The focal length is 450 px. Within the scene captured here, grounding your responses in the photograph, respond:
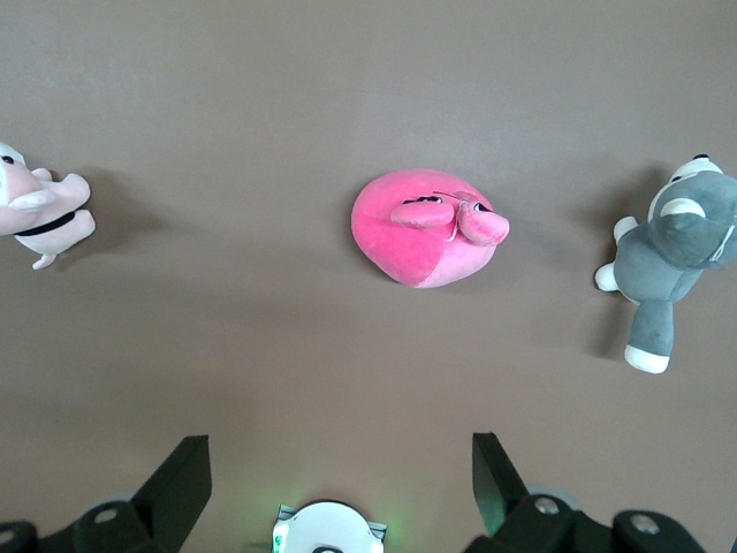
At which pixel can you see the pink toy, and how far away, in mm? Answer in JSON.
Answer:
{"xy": [423, 227], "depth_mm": 491}

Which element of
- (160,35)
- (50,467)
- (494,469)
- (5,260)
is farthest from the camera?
(50,467)

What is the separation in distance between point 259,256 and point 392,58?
332 millimetres

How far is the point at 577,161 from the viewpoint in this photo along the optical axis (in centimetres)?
62.3

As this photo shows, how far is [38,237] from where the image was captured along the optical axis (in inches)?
22.99

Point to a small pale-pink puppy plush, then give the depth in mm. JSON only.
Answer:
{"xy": [40, 213], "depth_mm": 551}

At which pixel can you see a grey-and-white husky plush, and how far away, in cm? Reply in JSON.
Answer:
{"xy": [675, 248], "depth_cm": 52.8}

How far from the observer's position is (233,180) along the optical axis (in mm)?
634

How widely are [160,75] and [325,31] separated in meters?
0.233

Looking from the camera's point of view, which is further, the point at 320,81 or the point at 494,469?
the point at 320,81

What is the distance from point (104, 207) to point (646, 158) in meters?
0.778

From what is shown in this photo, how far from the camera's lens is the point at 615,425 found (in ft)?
2.306

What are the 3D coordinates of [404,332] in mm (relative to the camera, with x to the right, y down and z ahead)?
(51, 82, 677)

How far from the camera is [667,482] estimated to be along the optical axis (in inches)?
28.38

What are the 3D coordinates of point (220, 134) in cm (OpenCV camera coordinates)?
(-21.1, -20.2, 62.1)

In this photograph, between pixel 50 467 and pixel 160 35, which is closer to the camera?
pixel 160 35

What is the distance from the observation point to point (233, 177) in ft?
2.077

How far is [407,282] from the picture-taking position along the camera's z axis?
0.568 meters

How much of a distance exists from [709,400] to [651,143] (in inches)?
16.21

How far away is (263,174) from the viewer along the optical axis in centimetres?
63.2
